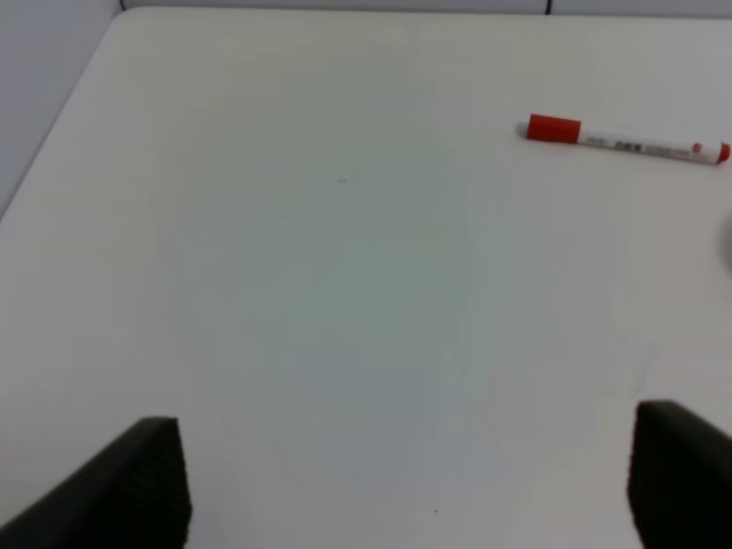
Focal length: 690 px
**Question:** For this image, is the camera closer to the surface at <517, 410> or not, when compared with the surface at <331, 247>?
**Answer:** Yes.

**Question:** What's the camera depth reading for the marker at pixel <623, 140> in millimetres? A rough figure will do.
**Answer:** 498 millimeters.

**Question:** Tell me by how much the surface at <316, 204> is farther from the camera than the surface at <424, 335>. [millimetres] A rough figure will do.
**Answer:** 65 millimeters.

